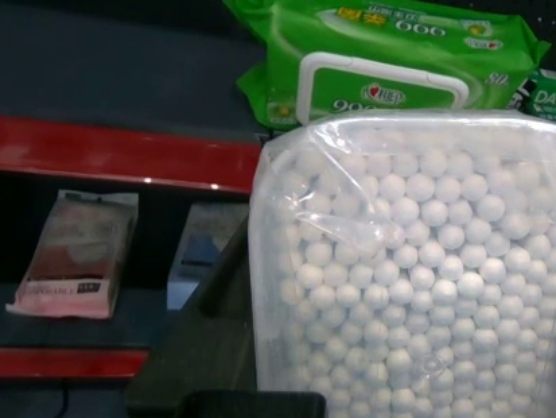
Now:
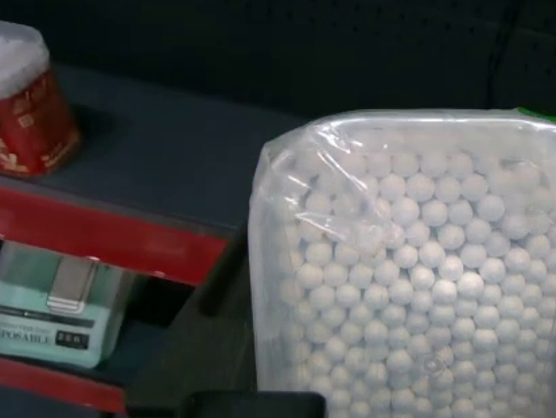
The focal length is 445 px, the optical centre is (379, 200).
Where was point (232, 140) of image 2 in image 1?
[9, 36]
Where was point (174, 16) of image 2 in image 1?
out of view
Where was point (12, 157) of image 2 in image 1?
out of view
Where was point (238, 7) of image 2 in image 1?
out of view
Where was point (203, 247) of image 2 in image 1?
out of view
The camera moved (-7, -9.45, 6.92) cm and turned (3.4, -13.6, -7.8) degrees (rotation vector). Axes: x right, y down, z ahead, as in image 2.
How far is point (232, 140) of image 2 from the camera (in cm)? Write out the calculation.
In image 1: (9, 36)
Lens distortion: small
Corrected for the turn = (9, 36) rotated by (-3.4, 13.6, 7.8) degrees = (184, 51)
Parallax in y = 51 - 140 = -89 px
Pixels from centre = 51 - 200 = -149 px
Depth = (focal length * move down - pixels from centre * move ahead) / parallax = (445 * (-9.45) - (-149) * 6.92) / (-89) = (-4205.25 - (-1031.08)) / (-89) = -3174.17 / (-89) = 35.7 cm
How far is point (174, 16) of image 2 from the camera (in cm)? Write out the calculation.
In image 1: out of view, so can't triangulate
Depth by eye ~ 50.0 cm
